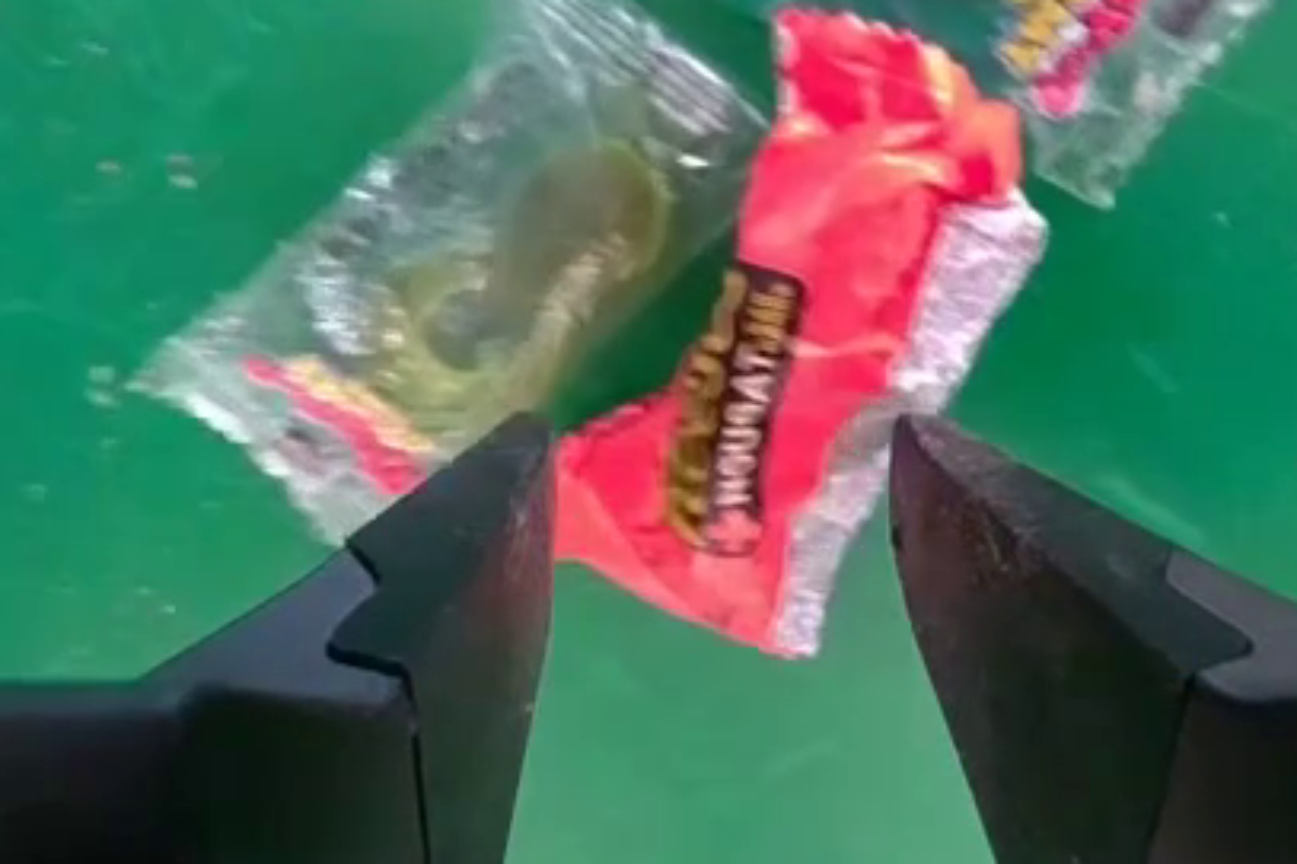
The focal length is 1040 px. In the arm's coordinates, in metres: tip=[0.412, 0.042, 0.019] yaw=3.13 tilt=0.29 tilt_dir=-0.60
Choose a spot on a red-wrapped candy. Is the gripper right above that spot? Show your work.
Red-wrapped candy: at (823, 285)
Going straight down, the gripper lands at: (755, 475)
Gap right in the picture ≈ 0.007 m
Gap up in the picture ≈ 0.022 m
Picture right, in the arm's axes = (cos(yaw), sin(yaw)) = (cos(3.13), sin(3.13)) = (-1.000, 0.012)
Picture up, in the arm's axes = (-sin(yaw), cos(yaw)) = (-0.012, -1.000)
Move = gap right × picture right + gap up × picture up = 0.007 × (-1.000, 0.012) + 0.022 × (-0.012, -1.000) = (-0.007, -0.022) m
Goal = tip + move = (0.412, 0.042) + (-0.007, -0.022) = (0.405, 0.020) m
Length of the move = √((-0.007)² + (-0.022)²) = 0.023 m
Lined up (within 0.02 m)? 0.023 ≥ 0.02, so no
